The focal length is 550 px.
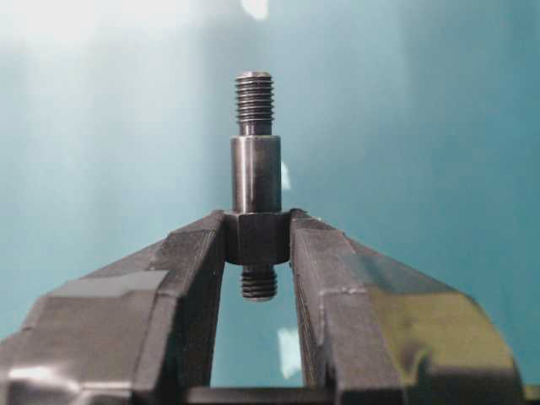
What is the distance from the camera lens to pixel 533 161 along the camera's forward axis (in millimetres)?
233

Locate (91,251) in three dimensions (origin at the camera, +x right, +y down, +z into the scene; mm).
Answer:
(-80, 18, 250)

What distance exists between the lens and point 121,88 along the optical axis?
249 millimetres

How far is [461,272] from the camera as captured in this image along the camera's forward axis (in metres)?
0.24

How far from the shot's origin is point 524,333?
0.785 feet

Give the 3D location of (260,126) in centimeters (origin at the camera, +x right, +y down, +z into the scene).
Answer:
(-0.2, -2.4, 15.9)

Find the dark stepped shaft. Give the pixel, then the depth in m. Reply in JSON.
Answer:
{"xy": [255, 173], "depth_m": 0.157}

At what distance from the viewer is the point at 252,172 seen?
15.7 cm

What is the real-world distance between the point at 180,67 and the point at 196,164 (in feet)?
0.15

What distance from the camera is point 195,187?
24.6 centimetres

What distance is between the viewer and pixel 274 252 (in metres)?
0.16

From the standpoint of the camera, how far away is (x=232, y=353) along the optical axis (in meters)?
0.25

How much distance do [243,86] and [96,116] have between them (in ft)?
0.38
